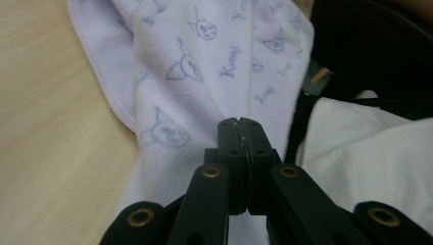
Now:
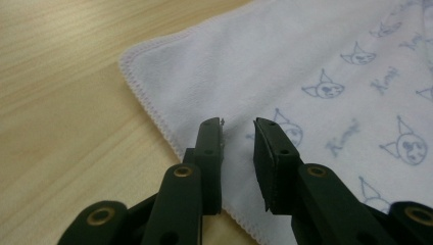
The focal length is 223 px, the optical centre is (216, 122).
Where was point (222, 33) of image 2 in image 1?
out of view
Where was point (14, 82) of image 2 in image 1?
out of view
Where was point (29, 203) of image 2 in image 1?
out of view
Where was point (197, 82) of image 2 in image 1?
out of view
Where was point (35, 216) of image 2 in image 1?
out of view
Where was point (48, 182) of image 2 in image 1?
out of view
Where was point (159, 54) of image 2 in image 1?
out of view
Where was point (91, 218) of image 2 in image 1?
on the gripper
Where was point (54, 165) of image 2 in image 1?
out of view
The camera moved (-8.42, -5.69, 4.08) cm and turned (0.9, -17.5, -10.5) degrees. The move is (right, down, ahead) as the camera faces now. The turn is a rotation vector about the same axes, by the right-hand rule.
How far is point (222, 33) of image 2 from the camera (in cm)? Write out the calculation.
Same point in image 1: out of view, so can't triangulate
Depth ≈ 16.2 cm
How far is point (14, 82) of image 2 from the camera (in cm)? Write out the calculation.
Same point in image 1: out of view, so can't triangulate
Depth ≈ 11.5 cm
